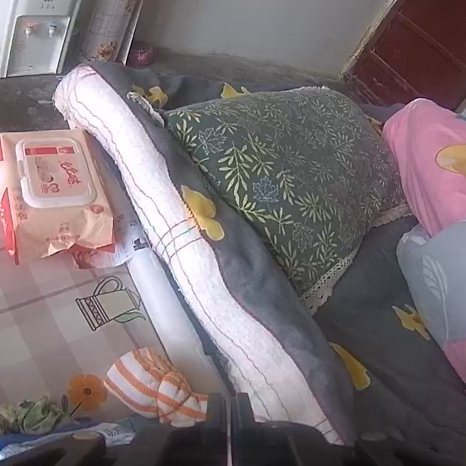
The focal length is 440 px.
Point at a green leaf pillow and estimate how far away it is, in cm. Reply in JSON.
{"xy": [298, 161], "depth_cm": 55.5}
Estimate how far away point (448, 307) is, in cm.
51.1
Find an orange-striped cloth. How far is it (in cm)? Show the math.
Position in the image: (144, 381)
Endpoints: (139, 414), (176, 370)
Size in pixels = sqrt((176 - 139)^2 + (414 - 370)^2) = 57 px
Actual size: about 4.8 cm
Depth = focal length * actual size / size in pixels = 440 * 4.8 / 57 = 37.1 cm
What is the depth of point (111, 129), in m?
0.466
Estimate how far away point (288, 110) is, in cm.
61.8
